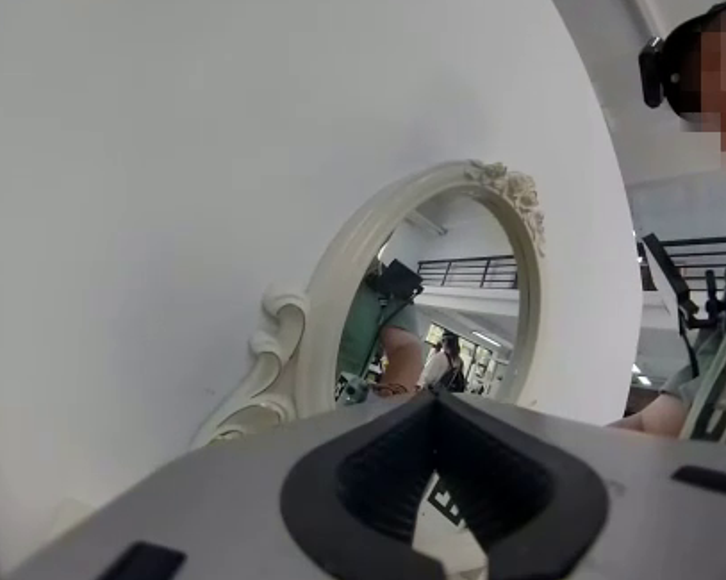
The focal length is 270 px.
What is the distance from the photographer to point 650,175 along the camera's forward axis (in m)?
3.133

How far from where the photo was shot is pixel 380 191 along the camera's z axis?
403 mm

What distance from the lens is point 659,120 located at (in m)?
2.462

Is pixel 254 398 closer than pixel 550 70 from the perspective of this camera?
Yes

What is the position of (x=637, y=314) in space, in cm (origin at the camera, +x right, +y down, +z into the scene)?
(178.7, 22.6, 120.9)

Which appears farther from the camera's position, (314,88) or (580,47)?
(580,47)

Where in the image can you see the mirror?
(441, 295)

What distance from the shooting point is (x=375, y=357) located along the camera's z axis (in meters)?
0.423

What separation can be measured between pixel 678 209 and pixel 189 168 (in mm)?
6905

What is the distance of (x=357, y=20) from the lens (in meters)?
0.365

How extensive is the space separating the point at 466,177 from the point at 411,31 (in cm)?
35.1

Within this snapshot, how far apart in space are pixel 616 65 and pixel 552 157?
5.301 metres

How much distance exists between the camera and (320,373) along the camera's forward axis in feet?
1.135

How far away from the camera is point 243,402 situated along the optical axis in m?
0.323

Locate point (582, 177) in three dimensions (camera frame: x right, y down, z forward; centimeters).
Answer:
(82.3, -42.8, 74.9)

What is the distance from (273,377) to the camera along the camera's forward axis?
13.07 inches

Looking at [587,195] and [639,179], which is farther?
[639,179]

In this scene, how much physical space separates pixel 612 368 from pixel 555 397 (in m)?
0.674
